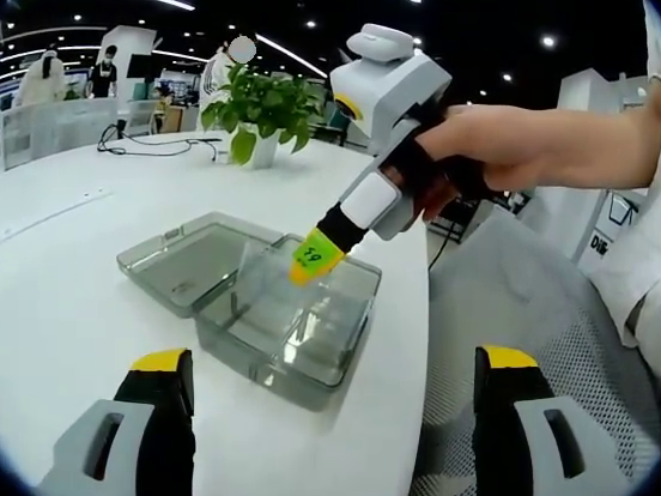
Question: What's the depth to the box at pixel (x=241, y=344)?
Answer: 146 mm

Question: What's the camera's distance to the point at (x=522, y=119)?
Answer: 106 mm

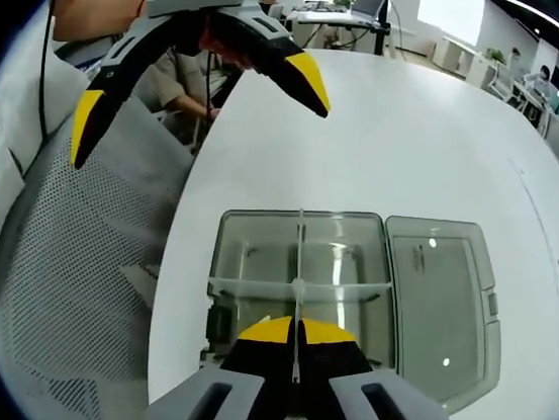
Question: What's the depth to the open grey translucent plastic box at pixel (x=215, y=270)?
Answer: 130 mm

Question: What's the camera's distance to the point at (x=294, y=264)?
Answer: 174 mm

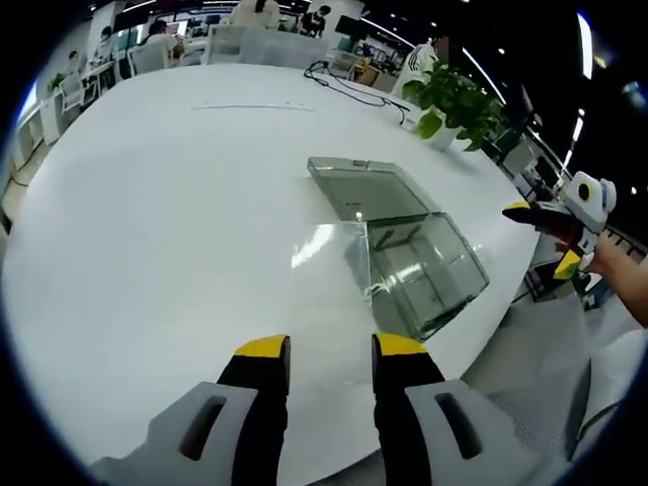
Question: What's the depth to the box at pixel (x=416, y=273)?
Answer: 240 mm

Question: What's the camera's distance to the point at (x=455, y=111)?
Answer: 466 mm

